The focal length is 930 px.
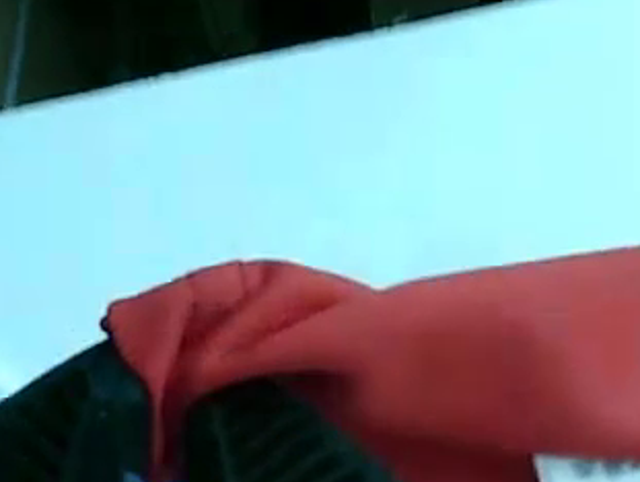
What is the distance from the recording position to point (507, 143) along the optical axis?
529mm

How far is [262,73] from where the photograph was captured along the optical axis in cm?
60.4

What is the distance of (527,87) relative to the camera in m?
0.555

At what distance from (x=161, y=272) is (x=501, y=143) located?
20.1cm

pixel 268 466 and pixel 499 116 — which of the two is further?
pixel 499 116

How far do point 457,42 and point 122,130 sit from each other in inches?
8.59

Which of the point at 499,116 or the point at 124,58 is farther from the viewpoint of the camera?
the point at 124,58

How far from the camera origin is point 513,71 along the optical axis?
1.857ft

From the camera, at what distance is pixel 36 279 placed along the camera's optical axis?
1.702 feet

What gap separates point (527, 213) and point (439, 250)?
50mm

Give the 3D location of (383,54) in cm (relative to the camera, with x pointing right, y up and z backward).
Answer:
(4.0, 11.8, -59.6)

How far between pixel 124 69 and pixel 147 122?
47.72 inches

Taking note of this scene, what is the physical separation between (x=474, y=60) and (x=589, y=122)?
0.275ft

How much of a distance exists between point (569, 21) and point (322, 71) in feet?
0.493

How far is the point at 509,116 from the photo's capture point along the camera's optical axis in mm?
543

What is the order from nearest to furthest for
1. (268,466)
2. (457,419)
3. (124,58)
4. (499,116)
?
(268,466), (457,419), (499,116), (124,58)

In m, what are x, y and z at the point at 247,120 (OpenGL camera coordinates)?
(-0.045, 0.075, -0.577)

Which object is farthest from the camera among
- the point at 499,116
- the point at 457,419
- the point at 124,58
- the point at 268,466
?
the point at 124,58

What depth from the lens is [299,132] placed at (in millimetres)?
562

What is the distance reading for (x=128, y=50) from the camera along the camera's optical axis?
1.780m

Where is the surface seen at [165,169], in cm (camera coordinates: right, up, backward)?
(-9.4, 4.3, -55.9)

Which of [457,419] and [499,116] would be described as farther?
[499,116]

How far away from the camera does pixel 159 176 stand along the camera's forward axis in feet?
1.826
